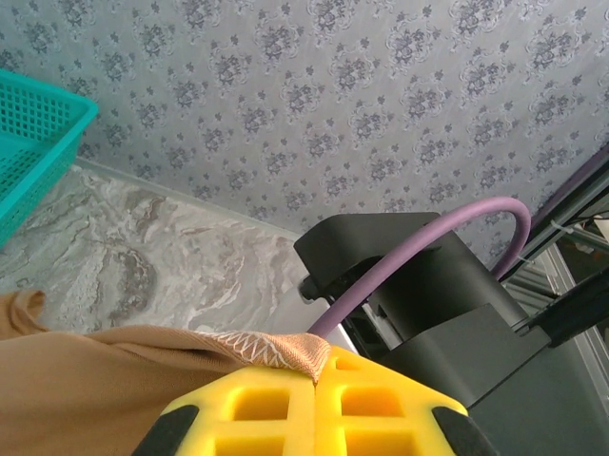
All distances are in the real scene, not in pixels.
line length the spot at pixel (366, 210) to the spot at pixel (373, 204): 1.8 centimeters
the spot at pixel (308, 166) depth estimate: 65.8 centimeters
the spot at pixel (578, 174) z distance from camera: 60.1 centimeters
which farther the spot at pixel (436, 144) or the spot at pixel (580, 351): The spot at pixel (580, 351)
